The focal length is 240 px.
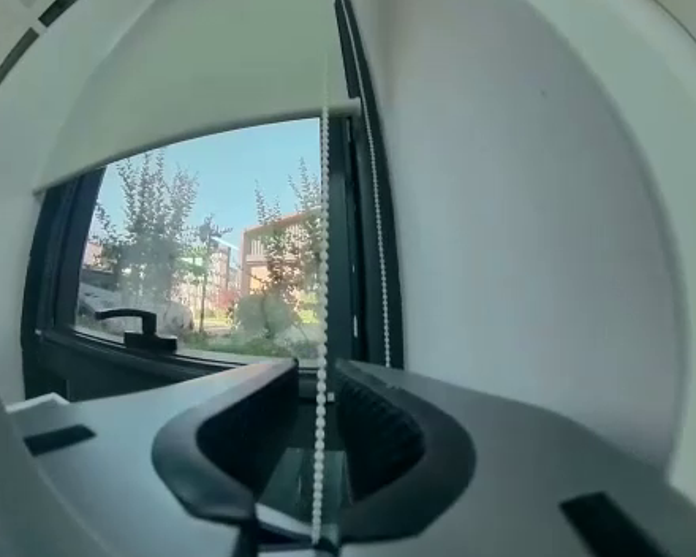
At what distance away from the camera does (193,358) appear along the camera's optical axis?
0.306 m

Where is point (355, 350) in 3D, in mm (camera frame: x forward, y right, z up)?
(281, 9, -85)

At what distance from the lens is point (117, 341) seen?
310 mm

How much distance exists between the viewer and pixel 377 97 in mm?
272

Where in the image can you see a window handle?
[147, 323]

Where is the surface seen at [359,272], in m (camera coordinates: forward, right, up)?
(0.301, 0.015, 0.007)

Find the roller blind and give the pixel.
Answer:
[190, 53]

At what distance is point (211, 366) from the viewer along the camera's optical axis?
29.3 centimetres

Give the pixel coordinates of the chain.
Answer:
(325, 315)

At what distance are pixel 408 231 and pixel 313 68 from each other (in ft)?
0.999

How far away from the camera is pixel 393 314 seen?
0.800ft

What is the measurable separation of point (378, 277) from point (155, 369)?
335mm

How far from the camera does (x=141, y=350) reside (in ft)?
0.980

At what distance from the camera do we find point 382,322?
24.4 centimetres

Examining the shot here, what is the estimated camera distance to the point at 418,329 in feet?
0.706

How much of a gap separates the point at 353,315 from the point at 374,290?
0.053 metres

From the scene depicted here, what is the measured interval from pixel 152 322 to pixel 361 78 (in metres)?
0.520
